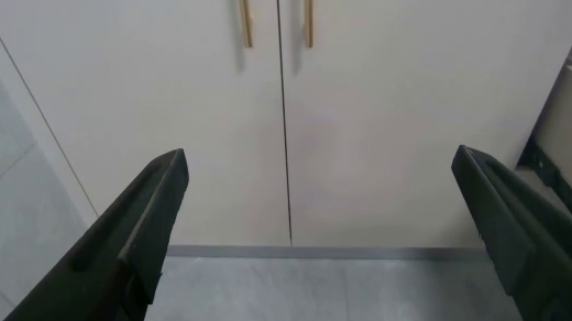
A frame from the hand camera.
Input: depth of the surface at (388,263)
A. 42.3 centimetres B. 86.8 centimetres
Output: B.
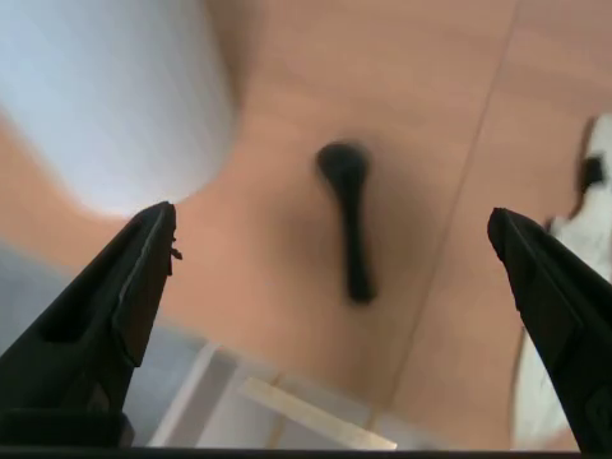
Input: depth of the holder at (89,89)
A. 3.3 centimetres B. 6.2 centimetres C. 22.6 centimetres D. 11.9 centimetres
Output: C.
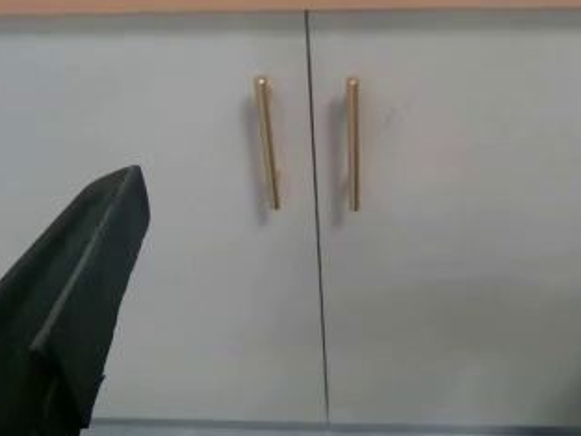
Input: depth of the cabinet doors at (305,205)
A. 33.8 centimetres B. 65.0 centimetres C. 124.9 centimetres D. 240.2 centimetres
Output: B.
